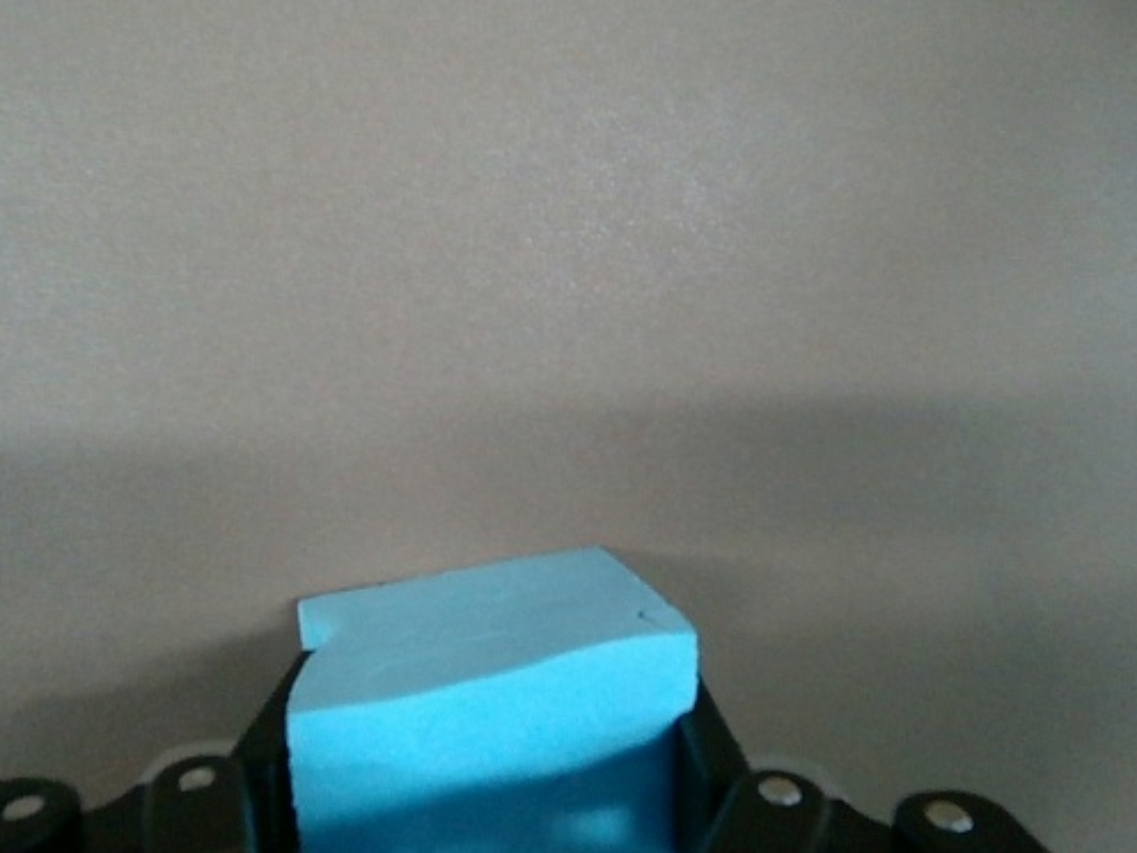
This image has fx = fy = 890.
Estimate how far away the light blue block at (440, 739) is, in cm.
12.9
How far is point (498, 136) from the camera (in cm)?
17.6
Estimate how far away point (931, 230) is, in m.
0.199
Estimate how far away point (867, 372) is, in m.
0.197
